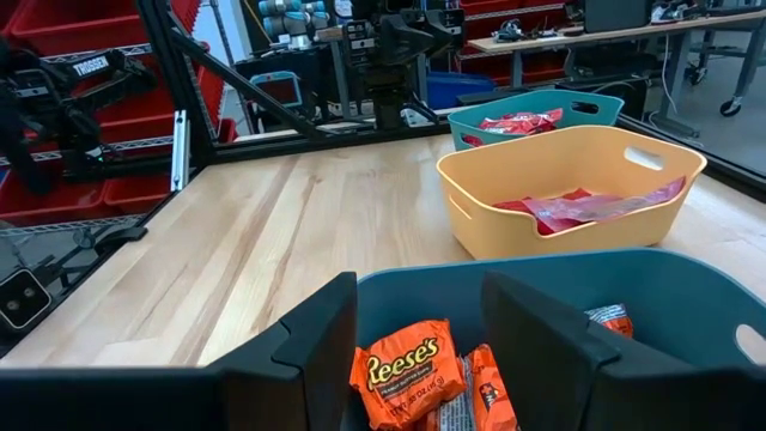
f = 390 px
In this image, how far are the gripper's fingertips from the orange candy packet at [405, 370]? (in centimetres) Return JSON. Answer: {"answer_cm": 12.0}
